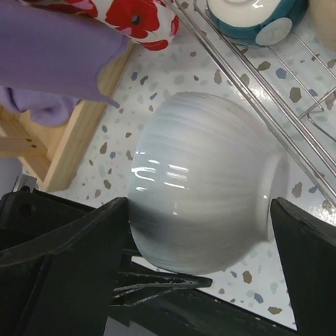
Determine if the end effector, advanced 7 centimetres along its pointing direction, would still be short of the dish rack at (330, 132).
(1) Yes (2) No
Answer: 1
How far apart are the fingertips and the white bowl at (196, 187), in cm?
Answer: 1.9 centimetres.
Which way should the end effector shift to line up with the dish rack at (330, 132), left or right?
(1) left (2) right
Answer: 2
